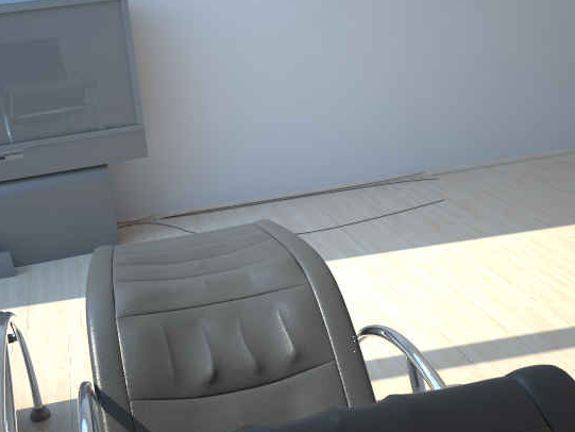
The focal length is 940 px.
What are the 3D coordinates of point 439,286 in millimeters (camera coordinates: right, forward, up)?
(705, 4416, -326)

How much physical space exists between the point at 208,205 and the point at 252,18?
4.00ft

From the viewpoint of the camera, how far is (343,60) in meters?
6.01

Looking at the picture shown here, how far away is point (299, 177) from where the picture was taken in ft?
20.1

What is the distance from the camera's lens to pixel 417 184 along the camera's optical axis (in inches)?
243

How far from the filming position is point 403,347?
227 centimetres

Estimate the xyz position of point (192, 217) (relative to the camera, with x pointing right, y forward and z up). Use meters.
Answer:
(-0.60, 5.95, -0.01)

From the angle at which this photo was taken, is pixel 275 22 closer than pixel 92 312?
No

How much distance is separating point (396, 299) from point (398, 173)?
2101 millimetres

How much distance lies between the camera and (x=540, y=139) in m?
6.49

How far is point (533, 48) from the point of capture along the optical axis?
631 cm

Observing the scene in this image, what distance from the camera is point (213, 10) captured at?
5.73 m

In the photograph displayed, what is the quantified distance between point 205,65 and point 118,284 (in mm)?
3256

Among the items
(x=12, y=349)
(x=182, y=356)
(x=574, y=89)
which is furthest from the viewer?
(x=574, y=89)

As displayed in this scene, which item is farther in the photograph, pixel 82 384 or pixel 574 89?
pixel 574 89

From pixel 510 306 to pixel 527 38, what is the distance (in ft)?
9.04

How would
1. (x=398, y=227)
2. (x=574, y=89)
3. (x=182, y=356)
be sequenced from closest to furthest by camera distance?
(x=182, y=356) → (x=398, y=227) → (x=574, y=89)

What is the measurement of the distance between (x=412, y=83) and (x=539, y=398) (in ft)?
16.1

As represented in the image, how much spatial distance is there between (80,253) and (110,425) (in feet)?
10.3

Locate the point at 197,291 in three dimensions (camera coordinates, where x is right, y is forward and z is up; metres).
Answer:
(-0.26, 2.74, -0.21)

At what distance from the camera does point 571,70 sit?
641cm

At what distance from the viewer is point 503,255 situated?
473 cm

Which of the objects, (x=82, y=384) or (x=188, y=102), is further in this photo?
(x=188, y=102)
